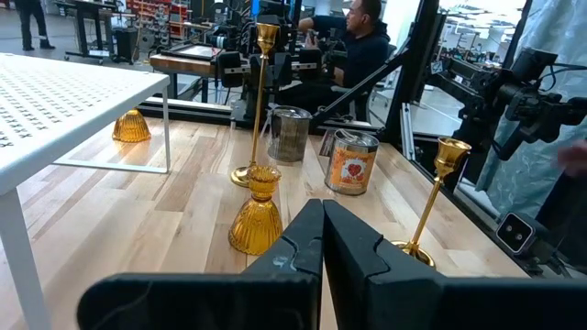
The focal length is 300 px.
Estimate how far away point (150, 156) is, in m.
0.532
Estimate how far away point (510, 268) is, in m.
0.394
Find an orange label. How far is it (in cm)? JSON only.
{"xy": [351, 163], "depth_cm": 48.8}
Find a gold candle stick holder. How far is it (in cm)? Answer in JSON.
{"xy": [453, 148], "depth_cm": 29.9}
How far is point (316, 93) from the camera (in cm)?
82.3
